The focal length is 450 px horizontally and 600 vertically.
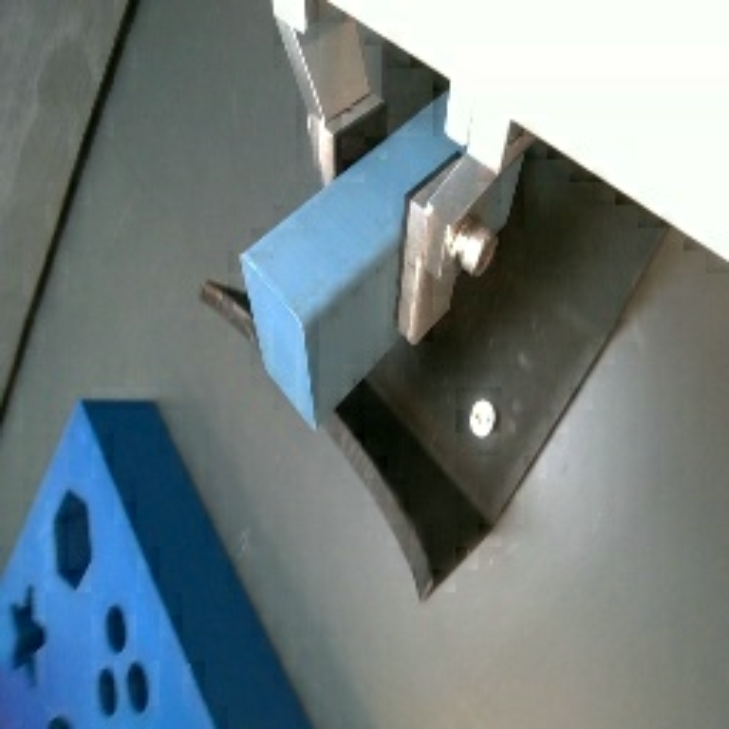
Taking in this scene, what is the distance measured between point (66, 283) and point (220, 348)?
0.188m

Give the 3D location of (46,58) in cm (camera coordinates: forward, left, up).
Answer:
(33.1, 23.1, 17.4)

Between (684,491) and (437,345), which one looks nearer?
(684,491)

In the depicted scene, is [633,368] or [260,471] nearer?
[633,368]

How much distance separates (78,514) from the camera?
10.99 inches

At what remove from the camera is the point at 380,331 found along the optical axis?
13.8 centimetres

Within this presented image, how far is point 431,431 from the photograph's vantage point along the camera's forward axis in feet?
0.644

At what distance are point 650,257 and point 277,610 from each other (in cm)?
21.3

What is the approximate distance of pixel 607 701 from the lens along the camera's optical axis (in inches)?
6.46

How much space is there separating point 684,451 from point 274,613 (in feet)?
0.655

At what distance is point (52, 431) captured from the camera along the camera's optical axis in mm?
368

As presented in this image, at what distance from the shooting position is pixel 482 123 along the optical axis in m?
0.097

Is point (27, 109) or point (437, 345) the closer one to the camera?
point (437, 345)

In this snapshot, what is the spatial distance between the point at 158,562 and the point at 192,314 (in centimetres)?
11.8

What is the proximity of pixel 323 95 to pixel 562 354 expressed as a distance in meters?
0.113

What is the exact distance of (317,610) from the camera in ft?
0.755

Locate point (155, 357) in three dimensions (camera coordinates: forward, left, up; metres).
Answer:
(0.306, 0.138, 0.005)

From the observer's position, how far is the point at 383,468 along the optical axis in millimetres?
155

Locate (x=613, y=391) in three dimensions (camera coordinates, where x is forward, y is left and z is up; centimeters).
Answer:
(16.8, -9.8, -0.7)

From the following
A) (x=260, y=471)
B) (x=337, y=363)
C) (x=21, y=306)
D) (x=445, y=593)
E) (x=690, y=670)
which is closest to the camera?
(x=337, y=363)

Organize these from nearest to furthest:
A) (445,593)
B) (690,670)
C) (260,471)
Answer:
(690,670) → (445,593) → (260,471)

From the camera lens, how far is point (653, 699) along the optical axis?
0.157 meters

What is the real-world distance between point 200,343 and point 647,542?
24.6cm
